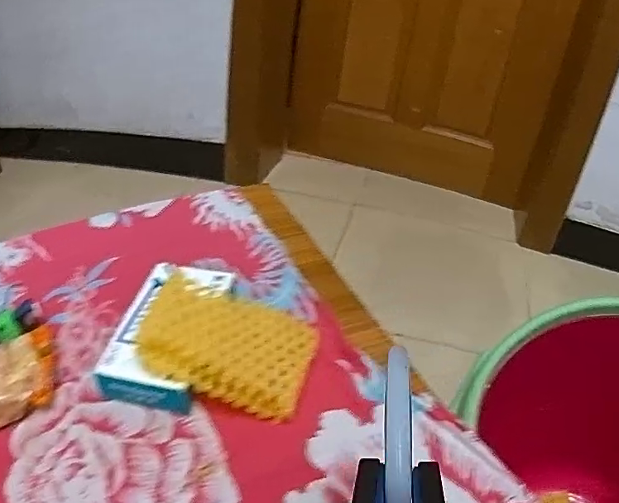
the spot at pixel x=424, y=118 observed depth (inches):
60.0
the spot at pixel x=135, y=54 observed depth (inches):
55.2
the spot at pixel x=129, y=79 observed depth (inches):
57.2
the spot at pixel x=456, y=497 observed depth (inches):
8.0
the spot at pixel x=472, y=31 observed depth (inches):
52.3
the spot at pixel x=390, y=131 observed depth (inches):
62.1
